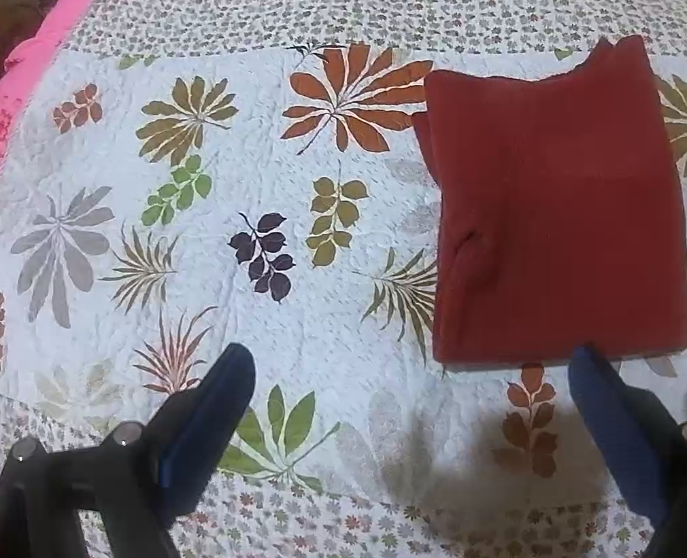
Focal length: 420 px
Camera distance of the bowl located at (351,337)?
I don't see a bowl.
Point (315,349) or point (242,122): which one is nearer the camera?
Point (315,349).
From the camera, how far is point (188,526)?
Around 13.1 in.
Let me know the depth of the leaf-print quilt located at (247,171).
Around 16.8 in.
